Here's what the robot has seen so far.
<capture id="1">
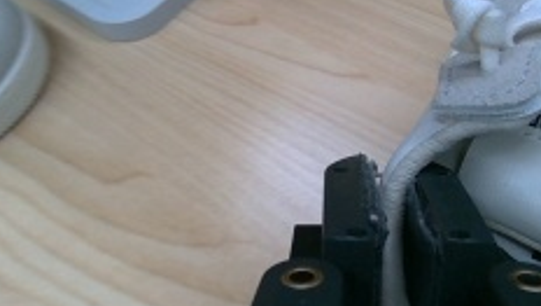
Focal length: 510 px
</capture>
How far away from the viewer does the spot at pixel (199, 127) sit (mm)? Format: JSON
{"value_mm": 228}
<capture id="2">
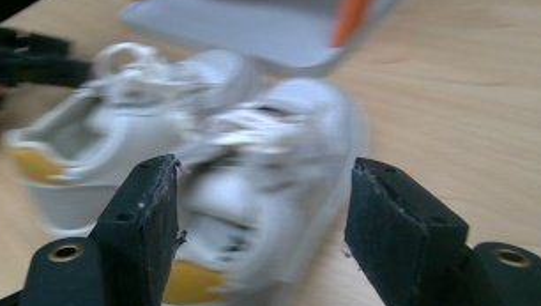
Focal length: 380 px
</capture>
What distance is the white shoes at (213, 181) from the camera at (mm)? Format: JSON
{"value_mm": 150}
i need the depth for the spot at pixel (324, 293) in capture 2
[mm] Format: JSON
{"value_mm": 171}
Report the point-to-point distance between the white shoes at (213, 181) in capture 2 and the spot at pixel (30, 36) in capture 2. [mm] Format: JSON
{"value_mm": 258}
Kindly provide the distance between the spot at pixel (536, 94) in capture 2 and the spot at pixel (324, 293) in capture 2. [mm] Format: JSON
{"value_mm": 168}
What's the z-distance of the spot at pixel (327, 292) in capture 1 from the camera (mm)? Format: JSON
{"value_mm": 68}
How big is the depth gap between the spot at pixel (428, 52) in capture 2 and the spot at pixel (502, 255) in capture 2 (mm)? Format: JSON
{"value_mm": 198}
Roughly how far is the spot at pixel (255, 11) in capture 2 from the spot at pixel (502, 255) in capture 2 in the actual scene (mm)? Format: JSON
{"value_mm": 294}
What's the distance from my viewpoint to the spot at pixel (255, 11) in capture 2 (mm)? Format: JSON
{"value_mm": 328}
